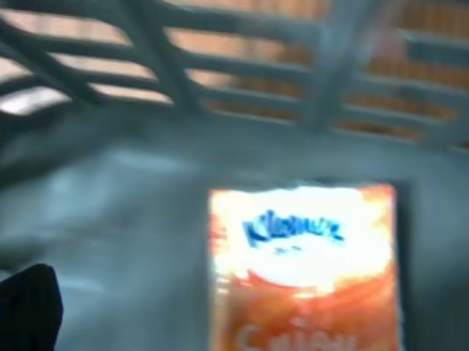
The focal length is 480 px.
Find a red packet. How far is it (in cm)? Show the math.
Position in the image: (303, 287)
Edges: (210, 286), (396, 286)
Size in the image = 396 - 210 = 186 px
Physical size: about 5.0 cm
Depth = focal length * physical size / size in the image = 480 * 5.0 / 186 = 12.9 cm
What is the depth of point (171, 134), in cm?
15.5
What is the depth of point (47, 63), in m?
0.11
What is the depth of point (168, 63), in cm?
10.1
